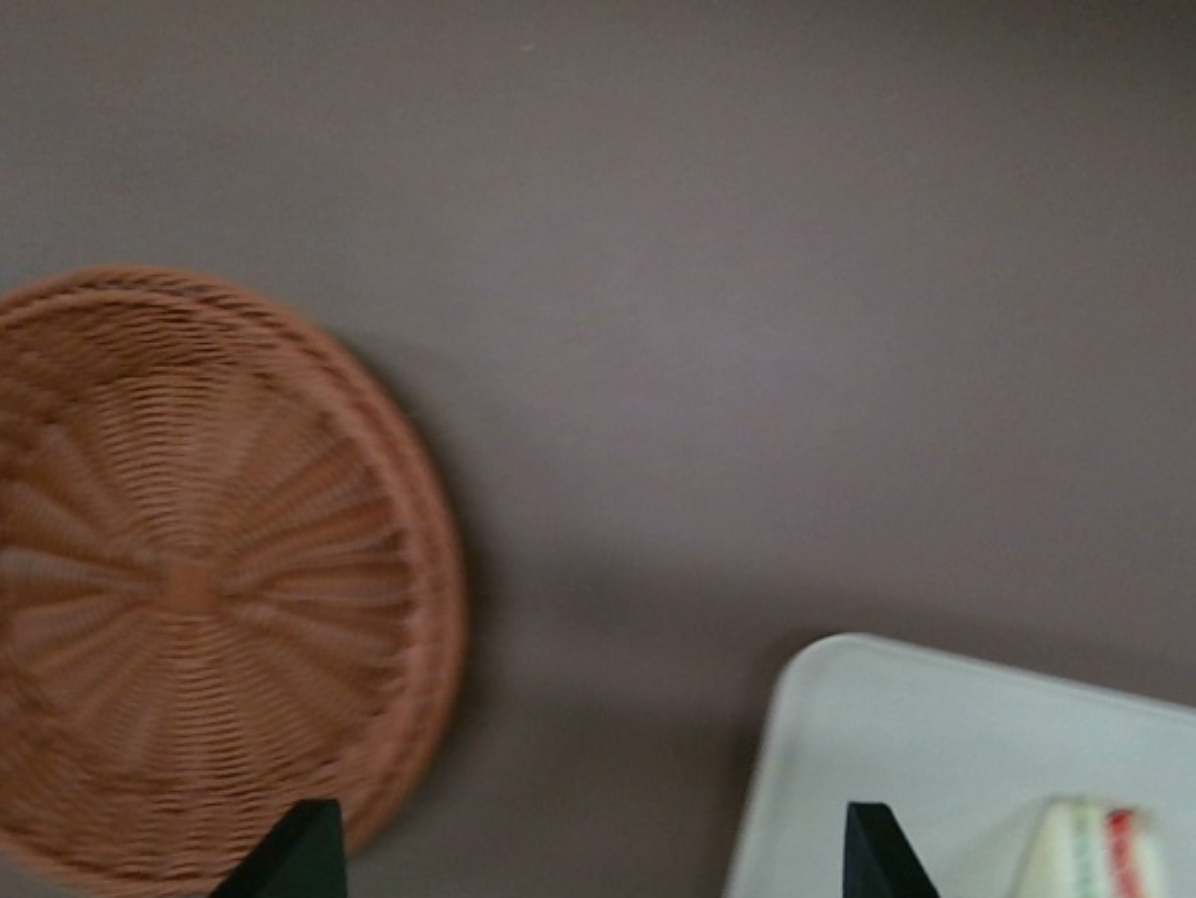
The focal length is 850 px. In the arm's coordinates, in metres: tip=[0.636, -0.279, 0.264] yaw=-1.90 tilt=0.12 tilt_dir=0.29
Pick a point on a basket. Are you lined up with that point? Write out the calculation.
Basket: at (163, 571)
Where the gripper would land: (672, 608)
Offset right in the picture ≈ -0.253 m
Offset up in the picture ≈ 0.019 m
Picture right, in the arm's axes = (cos(yaw), sin(yaw)) = (cos(-1.90), sin(-1.90)) = (-0.323, -0.946)
Picture up, in the arm's axes = (-sin(yaw), cos(yaw)) = (0.946, -0.323)
Move = offset right * picture right + offset up * picture up = -0.253 * (-0.323, -0.946) + 0.019 * (0.946, -0.323) = (0.100, 0.233) m
Goal = tip + move = (0.636, -0.279) + (0.100, 0.233) = (0.736, -0.046) m
Length of the move = sqrt(0.100^2 + 0.233^2) = 0.254 m
Lined up (within 0.02 m)? 0.254 >= 0.02, so no
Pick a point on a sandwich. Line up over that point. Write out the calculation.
Sandwich: at (1080, 877)
Where the gripper would land: (672, 608)
Offset right in the picture ≈ 0.200 m
Offset up in the picture ≈ -0.134 m
Picture right, in the arm's axes = (cos(yaw), sin(yaw)) = (cos(-1.90), sin(-1.90)) = (-0.323, -0.946)
Picture up, in the arm's axes = (-sin(yaw), cos(yaw)) = (0.946, -0.323)
Move = offset right * picture right + offset up * picture up = 0.200 * (-0.323, -0.946) + (-0.134) * (0.946, -0.323) = (-0.191, -0.146) m
Goal = tip + move = (0.636, -0.279) + (-0.191, -0.146) = (0.445, -0.425) m
Length of the move = sqrt((-0.191)^2 + (-0.146)^2) = 0.240 m
Lined up to begin with (within 0.02 m)? 0.240 >= 0.02, so no
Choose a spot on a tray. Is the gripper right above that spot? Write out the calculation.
Tray: at (900, 725)
Where the gripper would land: (672, 608)
Offset right in the picture ≈ 0.111 m
Offset up in the picture ≈ -0.059 m
Picture right, in the arm's axes = (cos(yaw), sin(yaw)) = (cos(-1.90), sin(-1.90)) = (-0.323, -0.946)
Picture up, in the arm's axes = (-sin(yaw), cos(yaw)) = (0.946, -0.323)
Move = offset right * picture right + offset up * picture up = 0.111 * (-0.323, -0.946) + (-0.059) * (0.946, -0.323) = (-0.092, -0.086) m
Goal = tip + move = (0.636, -0.279) + (-0.092, -0.086) = (0.544, -0.365) m
Length of the move = sqrt((-0.092)^2 + (-0.086)^2) = 0.126 m
Lined up (within 0.02 m)? 0.126 >= 0.02, so no
